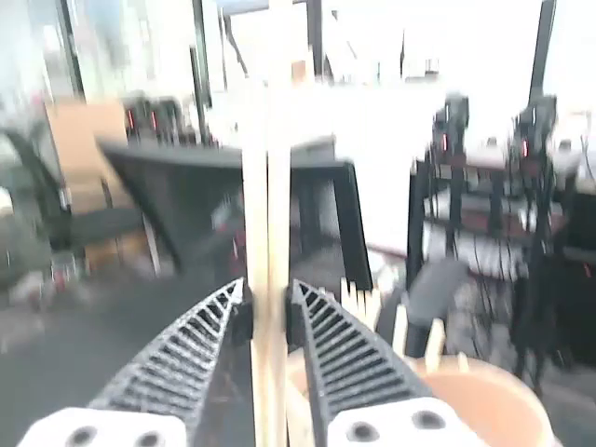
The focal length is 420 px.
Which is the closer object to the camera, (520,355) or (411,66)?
(520,355)

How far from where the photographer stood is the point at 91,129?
7.116ft

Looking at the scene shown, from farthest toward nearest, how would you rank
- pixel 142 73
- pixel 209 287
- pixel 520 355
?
pixel 142 73 > pixel 520 355 > pixel 209 287

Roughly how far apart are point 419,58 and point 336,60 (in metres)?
0.477

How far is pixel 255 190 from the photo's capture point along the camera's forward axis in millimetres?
115

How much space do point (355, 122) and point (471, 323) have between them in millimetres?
1187

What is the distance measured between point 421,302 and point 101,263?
2.120m

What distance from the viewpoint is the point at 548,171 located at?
3.349ft

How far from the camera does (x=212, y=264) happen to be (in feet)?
2.381

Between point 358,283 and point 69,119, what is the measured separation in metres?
2.035

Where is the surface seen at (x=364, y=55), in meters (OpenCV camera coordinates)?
(0.372, -0.844, 2.196)

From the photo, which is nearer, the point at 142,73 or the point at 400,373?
the point at 400,373

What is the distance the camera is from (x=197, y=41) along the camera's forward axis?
2.640 meters

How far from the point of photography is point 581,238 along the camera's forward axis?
1366 mm

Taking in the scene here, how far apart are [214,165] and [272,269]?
1.475 ft

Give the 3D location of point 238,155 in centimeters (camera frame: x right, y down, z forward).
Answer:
(-6.8, -7.8, 52.9)

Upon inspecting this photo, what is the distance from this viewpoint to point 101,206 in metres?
2.259

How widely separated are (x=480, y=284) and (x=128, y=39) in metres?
2.441

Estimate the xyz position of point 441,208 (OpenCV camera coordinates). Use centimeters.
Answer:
(46.4, -3.1, 131.6)

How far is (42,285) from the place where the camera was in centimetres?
218.8

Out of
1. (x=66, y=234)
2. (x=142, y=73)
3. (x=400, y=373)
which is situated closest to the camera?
(x=400, y=373)

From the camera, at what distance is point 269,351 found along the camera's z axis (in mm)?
128

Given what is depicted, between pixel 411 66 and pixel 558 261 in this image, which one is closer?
pixel 558 261
